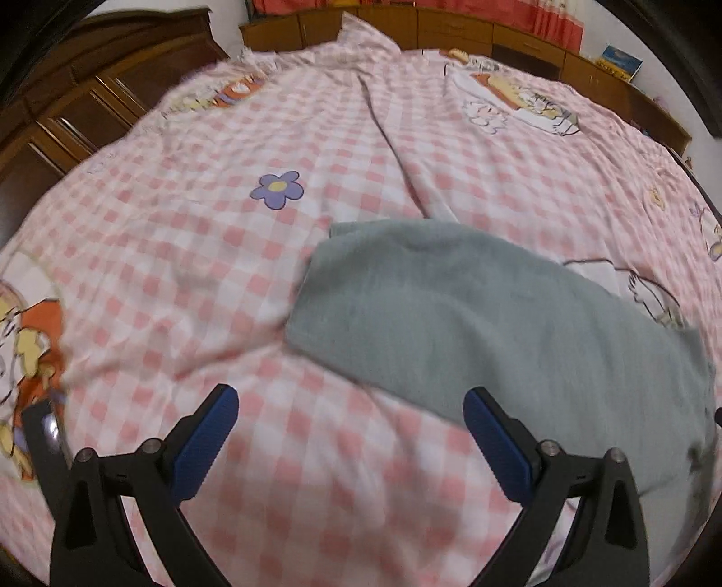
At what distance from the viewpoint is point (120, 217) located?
23.2 centimetres

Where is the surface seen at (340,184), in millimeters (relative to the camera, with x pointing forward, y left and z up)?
(235, 9, 112)

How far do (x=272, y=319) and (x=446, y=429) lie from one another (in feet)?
0.46

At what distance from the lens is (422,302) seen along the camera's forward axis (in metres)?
0.20

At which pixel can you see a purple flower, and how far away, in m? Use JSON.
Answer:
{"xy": [277, 188], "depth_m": 0.230}

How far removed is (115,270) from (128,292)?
1.57 inches

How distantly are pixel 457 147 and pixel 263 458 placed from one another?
0.35 m

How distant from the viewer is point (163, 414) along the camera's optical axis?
16.6 cm

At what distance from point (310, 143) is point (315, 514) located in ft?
1.10

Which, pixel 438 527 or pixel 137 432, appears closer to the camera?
pixel 438 527

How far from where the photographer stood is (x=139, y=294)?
0.638 feet

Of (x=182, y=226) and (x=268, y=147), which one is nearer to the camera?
(x=182, y=226)

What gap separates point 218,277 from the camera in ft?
0.65

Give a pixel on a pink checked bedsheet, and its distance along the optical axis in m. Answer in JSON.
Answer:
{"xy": [279, 253], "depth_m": 0.209}

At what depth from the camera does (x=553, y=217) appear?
0.22 m

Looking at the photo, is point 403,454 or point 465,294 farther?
point 465,294

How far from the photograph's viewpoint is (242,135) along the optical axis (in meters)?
0.29

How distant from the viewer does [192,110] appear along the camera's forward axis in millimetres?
321

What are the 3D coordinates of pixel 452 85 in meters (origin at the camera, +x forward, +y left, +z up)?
(0.356, -0.187, 0.405)

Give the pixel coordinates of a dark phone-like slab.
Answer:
[45, 433]
